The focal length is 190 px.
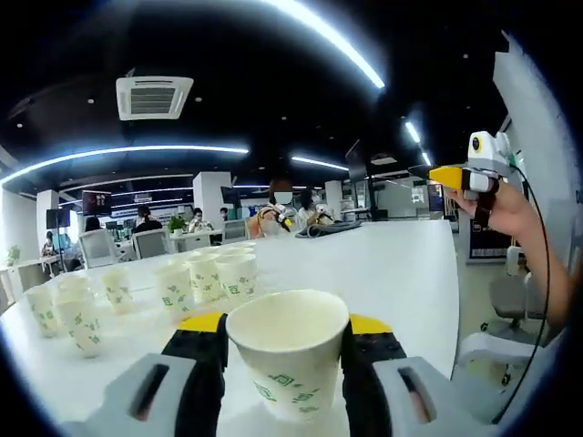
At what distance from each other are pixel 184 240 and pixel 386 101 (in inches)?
155.34

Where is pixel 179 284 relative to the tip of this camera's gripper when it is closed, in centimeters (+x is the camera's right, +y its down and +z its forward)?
(-15.4, 2.9, 11.1)

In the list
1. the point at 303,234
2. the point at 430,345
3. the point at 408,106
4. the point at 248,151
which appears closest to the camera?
the point at 430,345

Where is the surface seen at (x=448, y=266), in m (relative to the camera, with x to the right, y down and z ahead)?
(0.366, 0.085, 0.322)

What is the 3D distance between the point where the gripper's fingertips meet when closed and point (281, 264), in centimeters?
45.0

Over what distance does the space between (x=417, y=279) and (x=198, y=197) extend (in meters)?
6.190

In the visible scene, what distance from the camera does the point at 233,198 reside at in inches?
157.01

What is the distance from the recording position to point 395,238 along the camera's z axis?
28.76 inches

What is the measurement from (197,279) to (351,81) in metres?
2.980

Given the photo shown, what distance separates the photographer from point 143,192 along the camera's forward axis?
14.989ft

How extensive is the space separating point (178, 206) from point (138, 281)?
578.1cm

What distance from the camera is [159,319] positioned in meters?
0.241

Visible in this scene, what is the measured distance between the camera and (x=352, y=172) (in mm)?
1963

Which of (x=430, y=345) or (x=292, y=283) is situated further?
(x=292, y=283)

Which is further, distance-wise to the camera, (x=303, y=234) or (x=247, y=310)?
(x=303, y=234)

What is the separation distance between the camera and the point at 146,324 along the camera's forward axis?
0.713 ft

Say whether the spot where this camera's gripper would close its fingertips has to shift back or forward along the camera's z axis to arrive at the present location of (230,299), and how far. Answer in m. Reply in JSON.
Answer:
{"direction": "forward", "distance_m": 0.166}

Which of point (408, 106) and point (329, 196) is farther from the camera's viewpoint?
point (329, 196)

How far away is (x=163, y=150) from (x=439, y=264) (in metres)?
4.749

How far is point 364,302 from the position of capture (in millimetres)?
269

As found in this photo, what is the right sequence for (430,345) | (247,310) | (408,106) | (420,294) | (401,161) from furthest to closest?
(401,161), (408,106), (420,294), (430,345), (247,310)

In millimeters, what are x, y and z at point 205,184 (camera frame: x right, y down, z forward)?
(-2579, -1377, 5426)

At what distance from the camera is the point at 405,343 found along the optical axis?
0.501 ft

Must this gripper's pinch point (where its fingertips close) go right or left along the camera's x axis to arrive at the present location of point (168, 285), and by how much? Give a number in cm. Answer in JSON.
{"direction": "left", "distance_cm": 16.9}

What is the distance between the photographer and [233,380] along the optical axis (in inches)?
5.30

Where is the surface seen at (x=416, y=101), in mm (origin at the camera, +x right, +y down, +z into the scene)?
(2199, -2199, 2205)

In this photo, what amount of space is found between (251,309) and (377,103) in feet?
11.858
